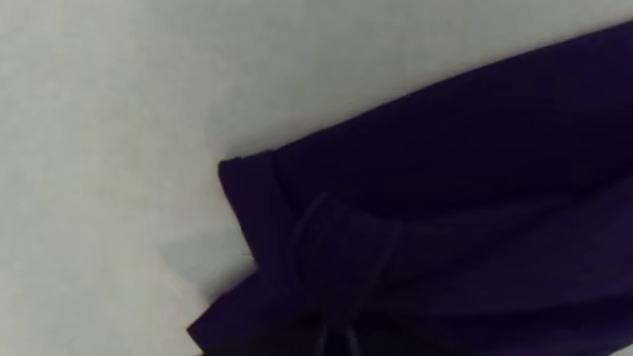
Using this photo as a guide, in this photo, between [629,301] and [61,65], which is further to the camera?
[629,301]

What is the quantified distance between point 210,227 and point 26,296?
0.09 metres

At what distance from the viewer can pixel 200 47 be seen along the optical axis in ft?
0.50

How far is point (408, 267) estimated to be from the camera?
6.62 inches

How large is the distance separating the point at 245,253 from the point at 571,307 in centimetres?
14.7

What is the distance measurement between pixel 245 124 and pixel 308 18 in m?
0.04

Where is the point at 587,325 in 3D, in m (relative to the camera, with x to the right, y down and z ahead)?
(0.130, 0.070, 0.176)

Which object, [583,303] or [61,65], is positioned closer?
[61,65]

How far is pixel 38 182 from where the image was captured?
6.02 inches

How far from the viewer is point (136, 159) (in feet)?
0.51

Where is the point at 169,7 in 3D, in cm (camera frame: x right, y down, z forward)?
(-5.4, -6.3, 14.9)

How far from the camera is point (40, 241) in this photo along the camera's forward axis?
0.513 ft

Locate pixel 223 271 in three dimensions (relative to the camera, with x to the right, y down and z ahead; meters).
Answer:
(-0.036, 0.036, 0.166)

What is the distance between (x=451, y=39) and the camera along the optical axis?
164 mm

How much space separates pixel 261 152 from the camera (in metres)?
0.16

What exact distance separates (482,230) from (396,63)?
0.07 m

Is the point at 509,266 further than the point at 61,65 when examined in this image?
Yes

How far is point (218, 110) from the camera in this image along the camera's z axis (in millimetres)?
158

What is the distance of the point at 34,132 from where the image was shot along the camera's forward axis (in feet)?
0.49

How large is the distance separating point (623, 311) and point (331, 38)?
0.625 feet

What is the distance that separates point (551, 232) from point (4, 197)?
231 mm
